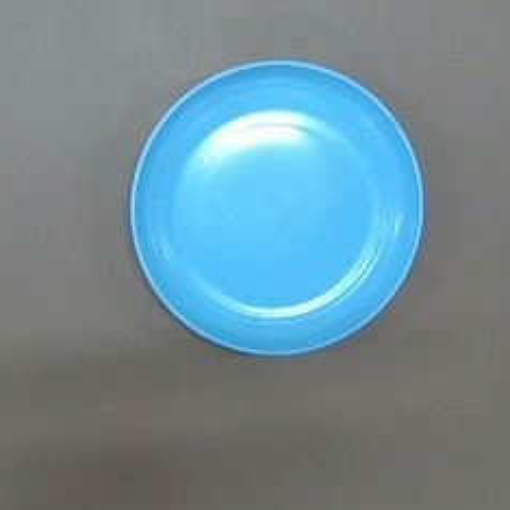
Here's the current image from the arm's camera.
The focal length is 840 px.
Verify: width of the blue plate at (276, 207) > 8cm?
yes

Depth estimate for the blue plate at (276, 207), please.
58.0cm

